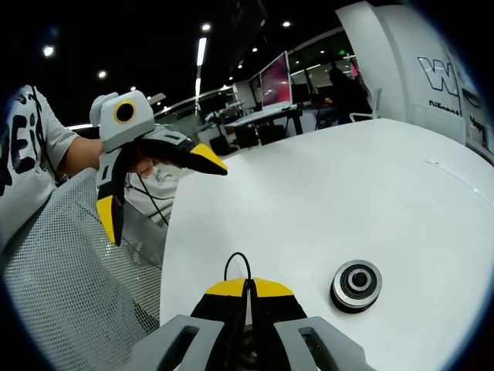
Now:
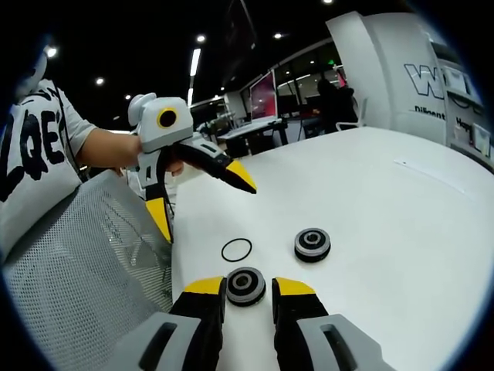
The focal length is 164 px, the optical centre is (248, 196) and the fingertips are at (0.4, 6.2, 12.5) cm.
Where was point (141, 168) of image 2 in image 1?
[100, 168]
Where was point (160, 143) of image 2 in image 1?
[120, 140]
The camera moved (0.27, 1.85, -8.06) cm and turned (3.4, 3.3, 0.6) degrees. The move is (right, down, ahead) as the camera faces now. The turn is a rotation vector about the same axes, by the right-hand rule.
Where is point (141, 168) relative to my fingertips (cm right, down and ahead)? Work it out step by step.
In image 1: (100, 168)
Lens distortion: too large to triangulate
Depth ≈ 17.3 cm
Right of the camera ≈ -13.5 cm
Down from the camera ≈ -3.6 cm
Offset = (right, down, depth) - fingertips = (-13.5, -3.6, 17.3) - (0.4, 6.2, 12.5) = (-13.9, -9.8, 4.8) cm
Would the fingertips close on that exact spot? no
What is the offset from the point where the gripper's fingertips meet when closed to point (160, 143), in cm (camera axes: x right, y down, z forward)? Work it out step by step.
In image 1: (120, 140)
Lens distortion: too large to triangulate
Depth ≈ 18.7 cm
Right of the camera ≈ -11.8 cm
Down from the camera ≈ -7.0 cm
Offset = (right, down, depth) - fingertips = (-11.8, -7.0, 18.7) - (0.4, 6.2, 12.5) = (-12.2, -13.2, 6.2) cm
Would the fingertips close on that exact spot? no
